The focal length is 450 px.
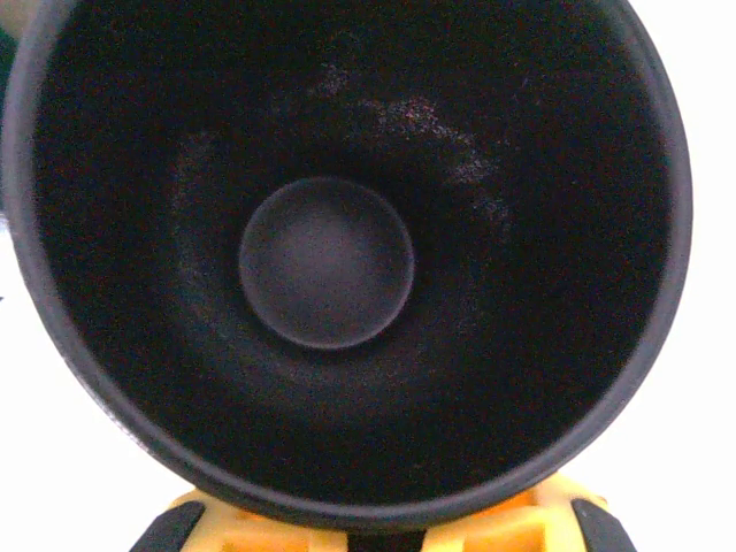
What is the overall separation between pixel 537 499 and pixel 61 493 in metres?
0.166

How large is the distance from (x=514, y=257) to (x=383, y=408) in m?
0.042

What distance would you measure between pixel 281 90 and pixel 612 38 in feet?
0.205

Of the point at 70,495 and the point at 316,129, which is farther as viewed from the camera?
the point at 70,495

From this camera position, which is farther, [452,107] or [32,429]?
[32,429]

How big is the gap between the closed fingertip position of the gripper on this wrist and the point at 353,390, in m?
0.014

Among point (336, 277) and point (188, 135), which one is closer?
point (188, 135)

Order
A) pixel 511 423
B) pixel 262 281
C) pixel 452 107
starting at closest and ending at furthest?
pixel 511 423 < pixel 452 107 < pixel 262 281

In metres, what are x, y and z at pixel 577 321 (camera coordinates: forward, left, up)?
(0.076, -0.035, -0.007)

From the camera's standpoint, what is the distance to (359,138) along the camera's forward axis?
114mm

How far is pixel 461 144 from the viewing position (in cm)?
10.0

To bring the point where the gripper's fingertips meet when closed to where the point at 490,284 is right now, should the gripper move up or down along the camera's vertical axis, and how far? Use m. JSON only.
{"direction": "up", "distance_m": 0.034}

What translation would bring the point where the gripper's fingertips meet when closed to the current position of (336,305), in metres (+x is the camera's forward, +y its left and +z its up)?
(0.037, 0.010, 0.028)

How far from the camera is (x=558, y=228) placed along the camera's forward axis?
85 mm

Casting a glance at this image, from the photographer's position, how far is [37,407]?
15.7cm

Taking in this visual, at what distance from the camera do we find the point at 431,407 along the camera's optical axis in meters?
0.087

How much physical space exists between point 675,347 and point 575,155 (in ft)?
0.450

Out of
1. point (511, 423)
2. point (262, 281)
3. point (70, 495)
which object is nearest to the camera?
point (511, 423)

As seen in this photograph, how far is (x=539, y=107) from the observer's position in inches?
3.22

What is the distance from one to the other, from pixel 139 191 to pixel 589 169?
3.09 inches

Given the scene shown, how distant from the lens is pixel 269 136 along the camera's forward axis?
0.107 m

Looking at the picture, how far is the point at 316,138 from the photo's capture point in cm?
11.5

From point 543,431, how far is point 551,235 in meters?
0.039

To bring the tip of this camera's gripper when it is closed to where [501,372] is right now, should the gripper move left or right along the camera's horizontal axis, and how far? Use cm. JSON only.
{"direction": "right", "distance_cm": 2.4}

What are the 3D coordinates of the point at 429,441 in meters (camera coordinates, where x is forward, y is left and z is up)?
(0.076, -0.010, -0.027)

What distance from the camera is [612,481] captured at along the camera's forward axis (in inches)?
6.75

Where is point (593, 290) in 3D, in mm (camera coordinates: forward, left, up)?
(76, -38, -2)
